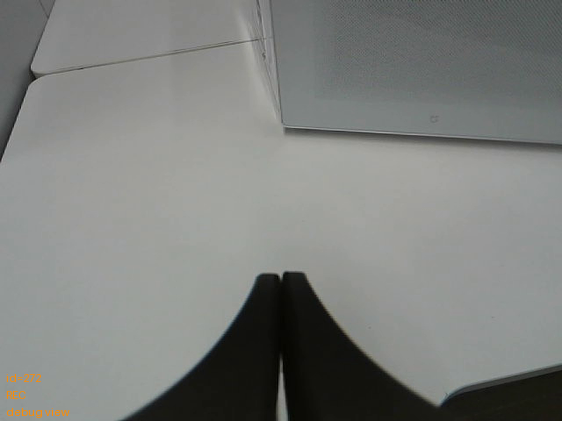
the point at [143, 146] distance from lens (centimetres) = 39.7
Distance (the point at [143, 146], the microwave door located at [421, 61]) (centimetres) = 21.0
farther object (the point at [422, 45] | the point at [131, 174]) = point at [131, 174]
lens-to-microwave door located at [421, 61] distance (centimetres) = 29.7
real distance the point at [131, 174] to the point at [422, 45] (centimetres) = 21.1
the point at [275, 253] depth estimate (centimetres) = 30.9
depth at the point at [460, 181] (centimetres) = 33.1
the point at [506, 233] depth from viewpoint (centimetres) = 30.7
